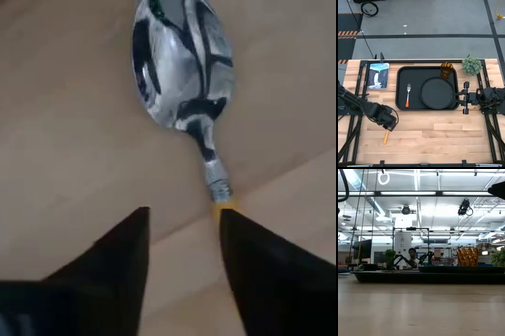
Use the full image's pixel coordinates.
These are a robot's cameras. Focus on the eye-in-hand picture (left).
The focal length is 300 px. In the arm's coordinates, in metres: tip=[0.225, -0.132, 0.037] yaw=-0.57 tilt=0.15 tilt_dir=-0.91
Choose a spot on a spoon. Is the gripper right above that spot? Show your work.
Spoon: pixel (185, 69)
Spot straight below the gripper: (165, 166)
Offset right in the image ≈ 0.007 m
Offset up in the image ≈ 0.050 m
Image right, in the arm's axes = (cos(yaw), sin(yaw)) = (cos(-0.57), sin(-0.57)) = (0.842, -0.540)
Image up, in the arm's axes = (-sin(yaw), cos(yaw)) = (0.540, 0.842)
Move = offset right × image right + offset up × image up = 0.007 × (0.842, -0.540) + 0.050 × (0.540, 0.842) = (0.033, 0.038) m
Target = tip + move = (0.225, -0.132) + (0.033, 0.038) = (0.258, -0.094) m
Length of the move = √(0.033² + 0.038²) = 0.050 m
Lined up (within 0.02 m)? 0.050 ≥ 0.02, so no
